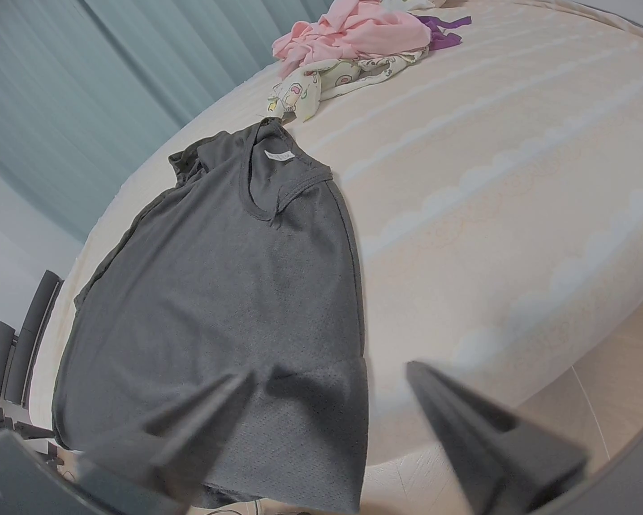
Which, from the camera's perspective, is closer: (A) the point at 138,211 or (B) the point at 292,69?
(B) the point at 292,69

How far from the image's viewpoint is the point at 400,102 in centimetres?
21.0

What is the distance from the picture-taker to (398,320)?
105 millimetres

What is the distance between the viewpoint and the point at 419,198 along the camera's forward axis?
13.4 centimetres

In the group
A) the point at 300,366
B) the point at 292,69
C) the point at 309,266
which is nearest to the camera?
the point at 300,366

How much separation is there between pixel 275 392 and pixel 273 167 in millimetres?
214

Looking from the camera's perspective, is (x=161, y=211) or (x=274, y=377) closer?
(x=274, y=377)

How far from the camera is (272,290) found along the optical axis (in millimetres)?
147

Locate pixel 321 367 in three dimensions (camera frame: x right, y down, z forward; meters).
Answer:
(0.000, 0.051, 0.102)

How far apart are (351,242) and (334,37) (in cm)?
32.1

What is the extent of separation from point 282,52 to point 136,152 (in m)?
1.726

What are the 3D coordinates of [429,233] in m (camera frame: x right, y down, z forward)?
(0.059, -0.013, 0.119)

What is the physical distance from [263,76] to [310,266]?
1005 millimetres

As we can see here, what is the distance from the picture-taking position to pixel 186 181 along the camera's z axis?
36.6 cm

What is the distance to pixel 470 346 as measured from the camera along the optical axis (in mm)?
87

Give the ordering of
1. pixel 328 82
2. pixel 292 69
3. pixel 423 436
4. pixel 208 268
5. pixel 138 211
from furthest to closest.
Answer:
pixel 138 211
pixel 292 69
pixel 328 82
pixel 208 268
pixel 423 436

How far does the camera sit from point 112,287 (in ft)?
0.947

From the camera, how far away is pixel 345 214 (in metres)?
0.152

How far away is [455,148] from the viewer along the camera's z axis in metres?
0.142

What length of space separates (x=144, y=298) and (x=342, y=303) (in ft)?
0.752

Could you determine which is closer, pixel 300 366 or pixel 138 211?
pixel 300 366

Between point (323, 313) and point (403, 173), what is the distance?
0.109 m

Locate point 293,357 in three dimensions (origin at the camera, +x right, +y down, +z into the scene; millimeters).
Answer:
(-14, 51, 113)
